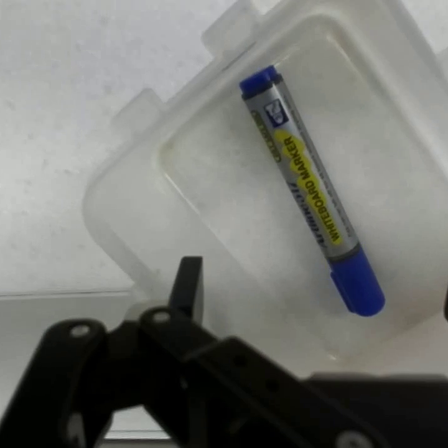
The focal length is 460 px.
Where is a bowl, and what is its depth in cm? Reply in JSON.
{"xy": [116, 200], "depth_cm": 23.5}
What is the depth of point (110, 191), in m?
0.234
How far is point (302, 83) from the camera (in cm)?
20.6
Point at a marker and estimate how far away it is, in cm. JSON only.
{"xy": [313, 180], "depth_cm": 20.0}
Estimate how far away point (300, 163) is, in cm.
19.7
